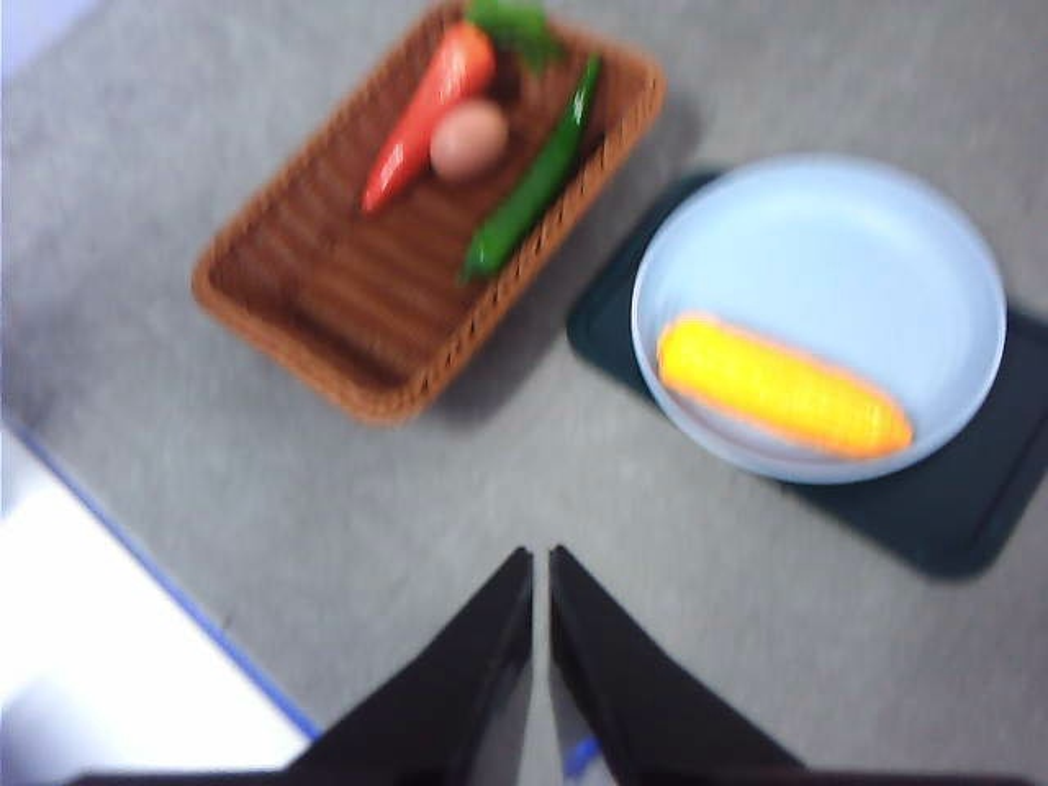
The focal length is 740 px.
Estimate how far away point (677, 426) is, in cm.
43.9
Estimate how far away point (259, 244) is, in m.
0.49
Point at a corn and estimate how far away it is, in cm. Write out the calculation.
Location: (781, 388)
Edges: (659, 340), (908, 445)
Size in the image = √((908 − 659)² + (445 − 340)²) = 270 px
Physical size ≈ 13.9 cm
Depth = focal length × physical size / size in the image = 740 × 13.9 / 270 = 38.1 cm
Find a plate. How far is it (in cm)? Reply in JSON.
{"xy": [835, 246], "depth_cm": 46.0}
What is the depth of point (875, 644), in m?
0.37
